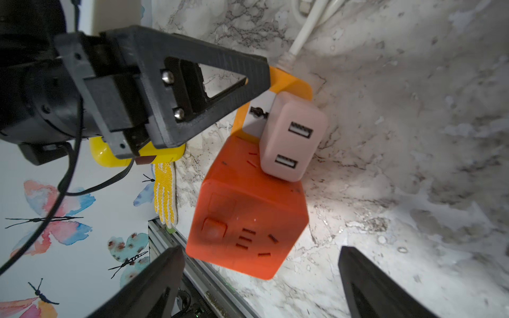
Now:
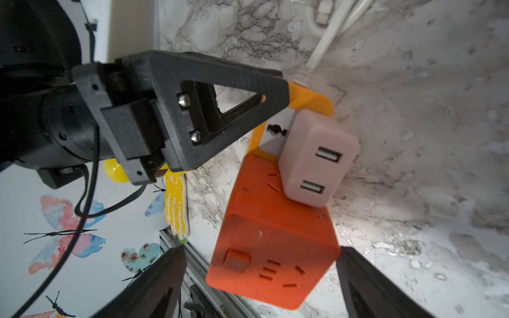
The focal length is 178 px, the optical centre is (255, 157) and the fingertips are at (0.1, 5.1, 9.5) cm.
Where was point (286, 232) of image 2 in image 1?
[259, 200]
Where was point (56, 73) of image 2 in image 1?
[40, 47]
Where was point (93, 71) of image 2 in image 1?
[76, 40]
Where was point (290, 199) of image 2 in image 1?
[267, 174]
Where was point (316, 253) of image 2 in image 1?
[288, 222]
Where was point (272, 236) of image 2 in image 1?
[247, 205]
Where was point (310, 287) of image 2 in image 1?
[283, 256]
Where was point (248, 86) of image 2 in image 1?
[231, 67]
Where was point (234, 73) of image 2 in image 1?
[217, 53]
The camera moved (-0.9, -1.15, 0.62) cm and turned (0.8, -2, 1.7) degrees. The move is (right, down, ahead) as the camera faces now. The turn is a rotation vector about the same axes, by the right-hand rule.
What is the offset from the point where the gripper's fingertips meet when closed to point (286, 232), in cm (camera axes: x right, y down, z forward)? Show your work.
Same point in image 1: (259, 200)
Lens distortion: small
With the camera's turn undone = (259, 200) rotated by (-0.8, 2, -1.7) degrees = (267, 202)
Shift in y = 202 - 232 = -30 px
Pixels from centre = 202 - 157 = 45 px
Depth = (focal length · move down - pixels from centre · move ahead) / shift = (178 · (-1.15) - 45 · 0.62) / (-30) = (-204.7 - 27.9) / (-30) = -232.6 / (-30) = 7.8 cm
Right of the camera ≈ 1.3 cm
Down from the camera ≈ 3.0 cm
From the fingertips = (right, down, depth) - fingertips = (1.3, 3.0, 7.8) - (0.1, 5.1, 9.5) = (1.2, -2.1, -1.7) cm
Would the fingertips close on that exact spot? no
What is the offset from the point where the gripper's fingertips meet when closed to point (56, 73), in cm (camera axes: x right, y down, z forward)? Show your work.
Same point in image 1: (40, 47)
Lens distortion: small, but non-square pixels can throw off triangulation
Depth by eye ≈ 11.9 cm
Right of the camera ≈ -13.4 cm
Down from the camera ≈ -5.3 cm
From the fingertips = (right, down, depth) - fingertips = (-13.4, -5.3, 11.9) - (0.1, 5.1, 9.5) = (-13.5, -10.4, 2.4) cm
Would the fingertips close on that exact spot? no
